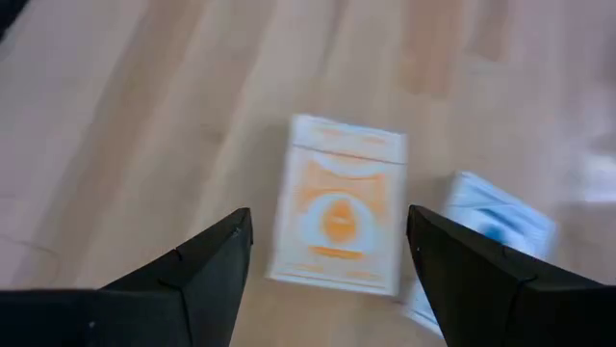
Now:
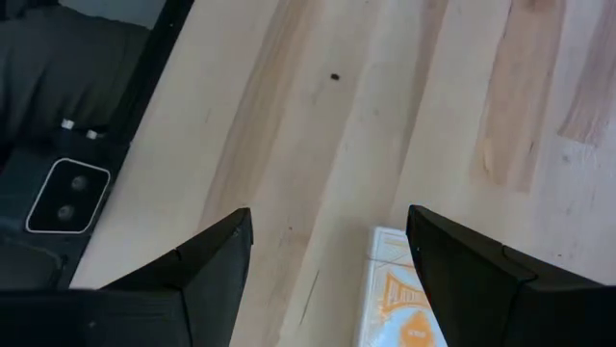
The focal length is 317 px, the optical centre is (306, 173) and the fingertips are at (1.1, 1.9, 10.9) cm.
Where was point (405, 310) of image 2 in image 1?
[327, 196]
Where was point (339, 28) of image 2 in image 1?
out of view
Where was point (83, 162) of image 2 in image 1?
out of view
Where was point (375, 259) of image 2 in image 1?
[297, 145]
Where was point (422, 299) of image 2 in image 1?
[346, 187]
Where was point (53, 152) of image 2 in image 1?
out of view
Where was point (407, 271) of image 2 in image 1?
[330, 158]
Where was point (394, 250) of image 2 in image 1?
[316, 136]
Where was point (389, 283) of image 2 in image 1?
[310, 171]
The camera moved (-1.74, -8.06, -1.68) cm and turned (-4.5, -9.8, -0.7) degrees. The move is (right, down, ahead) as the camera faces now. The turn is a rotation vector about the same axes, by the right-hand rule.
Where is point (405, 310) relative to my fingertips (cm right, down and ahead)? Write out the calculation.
Match in image 1: (327, 196)
Lens distortion: small
Corrected for the turn = (327, 196) rotated by (4.5, 9.8, 0.7) degrees = (382, 172)
Parallax in y = 172 − 310 = -138 px
Pixels from centre = 172 − 173 = -1 px
Depth = (focal length × move down − pixels from centre × move ahead) ÷ parallax = (317 × (-8.06) − (-1) × (-1.68)) ÷ (-138) = (-2555.02 − 1.68) ÷ (-138) = -2556.7 ÷ (-138) = 18.5 cm
Right of the camera = (x − centre x) × depth ÷ focal length = (405 − 306) × 18.5 ÷ 317 = 5.8 cm
Down from the camera = (y − centre y) × depth ÷ focal length = (310 − 173) × 18.5 ÷ 317 = 8.0 cm
Offset = (right, down, depth) − fingertips = (5.8, 8.0, 18.5) − (1.1, 1.9, 10.9) = (4.7, 6.1, 7.6) cm
Between the fingers? no
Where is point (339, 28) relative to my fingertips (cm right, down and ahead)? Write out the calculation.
Match in image 1: out of view, so can't triangulate
Depth by eye ≈ 23.7 cm
Right of the camera = (x − centre x) × depth ÷ focal length = (339 − 306) × 23.7 ÷ 317 = 2.5 cm
Down from the camera = (y − centre y) × depth ÷ focal length = (28 − 173) × 23.7 ÷ 317 = -10.8 cm
Offset = (right, down, depth) − fingertips = (2.5, -10.8, 23.7) − (1.1, 1.9, 10.9) = (1.4, -12.7, 12.8) cm
Between the fingers? no
